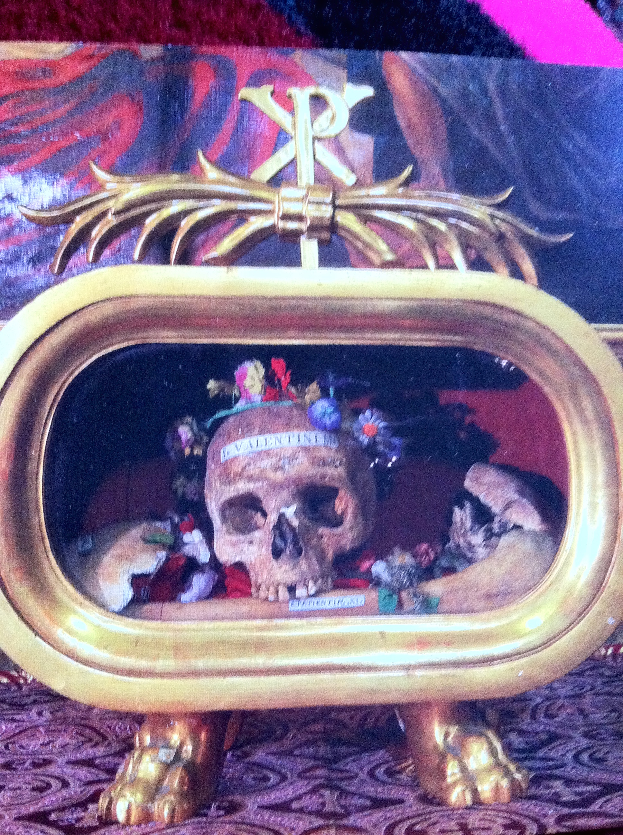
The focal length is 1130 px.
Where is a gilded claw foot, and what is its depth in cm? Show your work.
Pixel: (169, 768)
Edges: (101, 820), (239, 715)
Span in pixels = √((239 − 101)² + (820 − 715)²) = 173 px
Physical span ≈ 14.1 cm
Depth = focal length × physical span ÷ span in pixels = 1130 × 14.1 ÷ 173 = 92.1 cm
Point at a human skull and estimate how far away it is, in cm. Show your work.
Pixel: (287, 498)
Edges: (262, 407), (312, 594)
Span in pixels = √((312 − 262)² + (594 − 407)²) = 194 px
Physical span ≈ 16.4 cm
Depth = focal length × physical span ÷ span in pixels = 1130 × 16.4 ÷ 194 = 95.5 cm
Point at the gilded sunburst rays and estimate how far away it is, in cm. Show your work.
Pixel: (291, 218)
Edges: (20, 209), (566, 235)
Span in pixels = √((566 − 20)² + (235 − 209)²) = 547 px
Physical span ≈ 46.1 cm
Depth = focal length × physical span ÷ span in pixels = 1130 × 46.1 ÷ 547 = 95.2 cm
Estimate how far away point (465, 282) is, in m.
0.956
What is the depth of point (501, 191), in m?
0.976
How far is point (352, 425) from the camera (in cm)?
96.6
